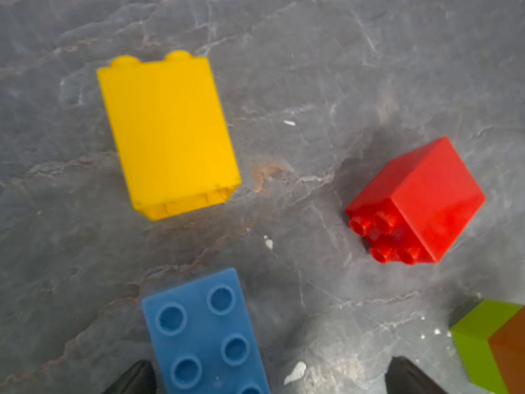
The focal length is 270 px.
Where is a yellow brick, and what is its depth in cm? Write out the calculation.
Position in the image: (169, 134)
Edges: (116, 145), (223, 115)
Apparent size = sqrt((223 - 116)**2 + (145 - 115)**2) = 111 px
Physical size ~ 3.3 cm
Distance = focal length * physical size / apparent size = 270 * 3.3 / 111 = 8.0 cm
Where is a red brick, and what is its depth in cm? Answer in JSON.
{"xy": [420, 201], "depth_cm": 10.5}
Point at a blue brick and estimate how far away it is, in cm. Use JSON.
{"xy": [215, 368], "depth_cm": 8.1}
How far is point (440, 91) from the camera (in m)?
0.154
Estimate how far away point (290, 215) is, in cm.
12.3
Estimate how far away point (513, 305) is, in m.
0.137
